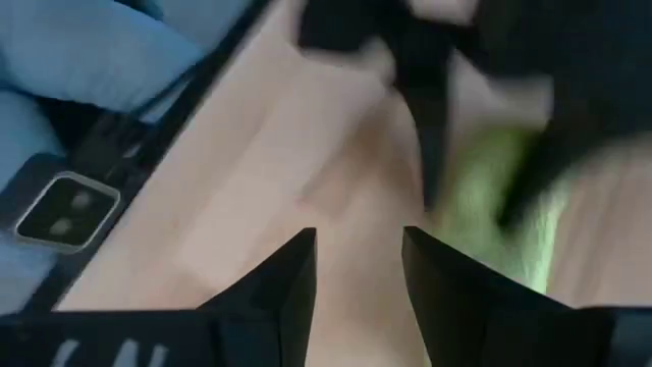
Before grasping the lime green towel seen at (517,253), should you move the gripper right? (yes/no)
Yes.
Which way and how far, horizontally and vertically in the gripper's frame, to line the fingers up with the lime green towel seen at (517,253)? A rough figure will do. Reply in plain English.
Aligning the claw with the lime green towel seen at (517,253) in the gripper's frame takes 87 mm to the right and 36 mm down.
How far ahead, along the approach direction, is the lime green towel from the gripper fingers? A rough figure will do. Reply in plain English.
Along the tool axis, the lime green towel sits beyond the tool tip by 49 mm.
